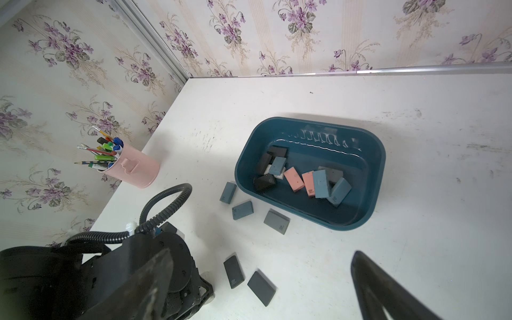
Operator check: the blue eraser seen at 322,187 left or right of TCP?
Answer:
The blue eraser seen at 322,187? right.
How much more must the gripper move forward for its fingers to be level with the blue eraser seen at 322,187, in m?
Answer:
It's 0.195 m.
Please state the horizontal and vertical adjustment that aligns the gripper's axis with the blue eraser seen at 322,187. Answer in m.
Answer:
It's 0.110 m right and 0.091 m down in the gripper's frame.
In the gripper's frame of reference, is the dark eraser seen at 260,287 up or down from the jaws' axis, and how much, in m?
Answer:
Move 0.230 m down.
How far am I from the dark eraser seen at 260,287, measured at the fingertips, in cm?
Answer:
Estimated at 25.9 cm.
